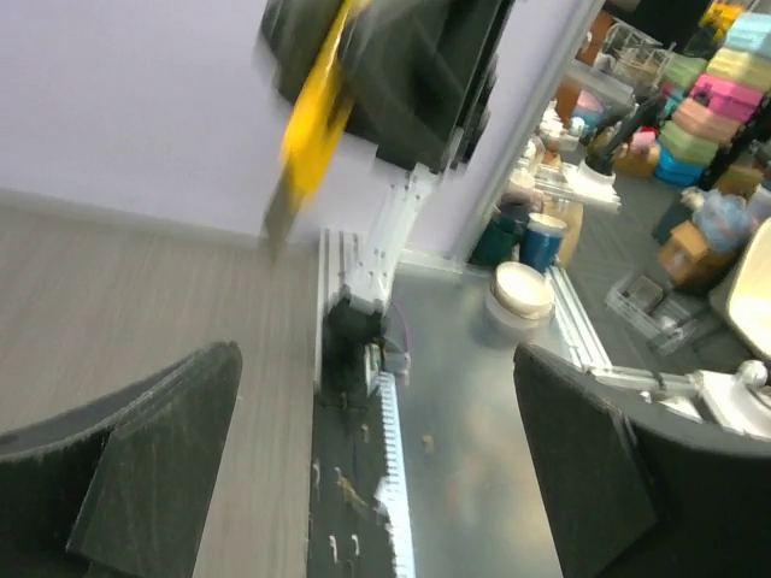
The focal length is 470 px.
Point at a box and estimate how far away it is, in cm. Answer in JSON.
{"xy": [689, 261], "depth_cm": 292.2}
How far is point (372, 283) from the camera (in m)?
0.64
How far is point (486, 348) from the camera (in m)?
0.87
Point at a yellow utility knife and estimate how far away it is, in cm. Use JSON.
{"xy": [322, 107], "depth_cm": 11.4}
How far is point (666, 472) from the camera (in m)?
0.07
